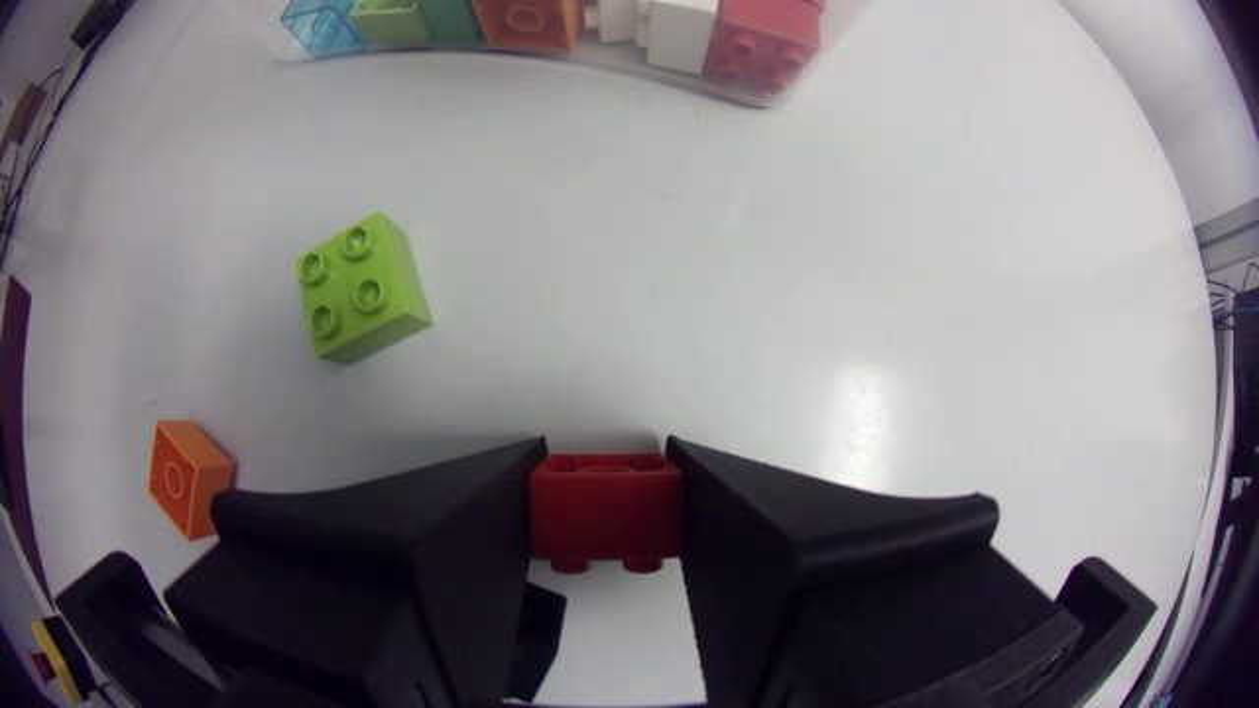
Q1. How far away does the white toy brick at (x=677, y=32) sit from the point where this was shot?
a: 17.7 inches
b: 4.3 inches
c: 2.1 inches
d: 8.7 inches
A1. b

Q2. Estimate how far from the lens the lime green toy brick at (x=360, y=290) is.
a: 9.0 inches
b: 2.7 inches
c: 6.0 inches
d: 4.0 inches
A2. d

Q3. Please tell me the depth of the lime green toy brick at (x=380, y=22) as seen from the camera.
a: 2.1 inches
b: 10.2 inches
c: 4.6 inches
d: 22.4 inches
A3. c

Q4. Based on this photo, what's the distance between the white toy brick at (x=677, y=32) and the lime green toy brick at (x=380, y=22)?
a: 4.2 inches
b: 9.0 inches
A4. a

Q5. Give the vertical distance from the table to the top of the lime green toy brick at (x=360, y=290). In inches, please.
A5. 0.9 inches

